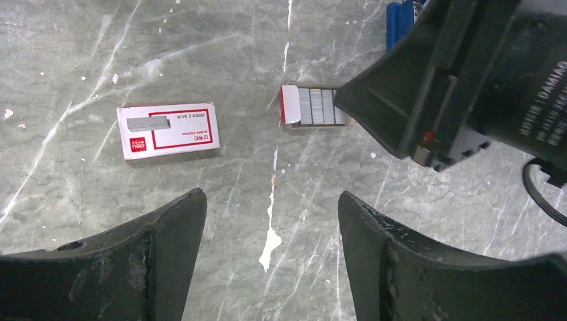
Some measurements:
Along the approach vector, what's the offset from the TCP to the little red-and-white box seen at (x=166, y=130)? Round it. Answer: 7 cm
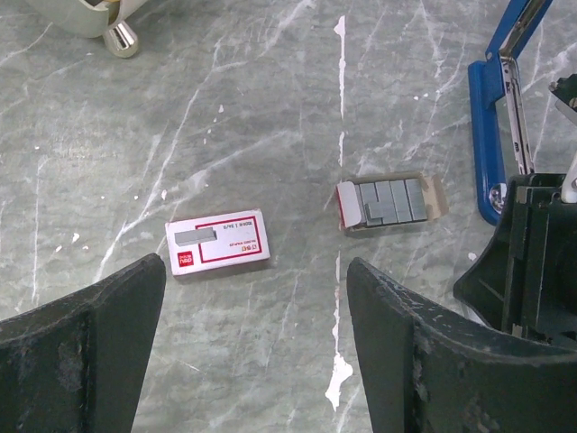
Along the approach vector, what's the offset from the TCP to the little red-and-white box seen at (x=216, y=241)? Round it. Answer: 8 cm
